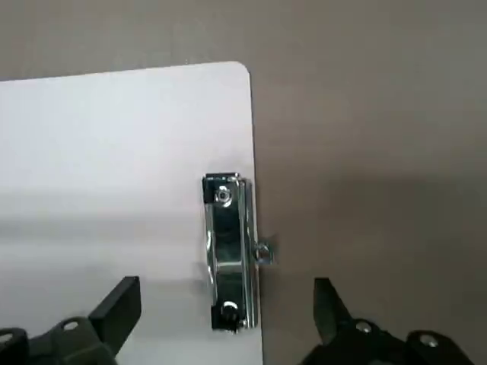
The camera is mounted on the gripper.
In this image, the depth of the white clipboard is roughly eighteen centimetres.
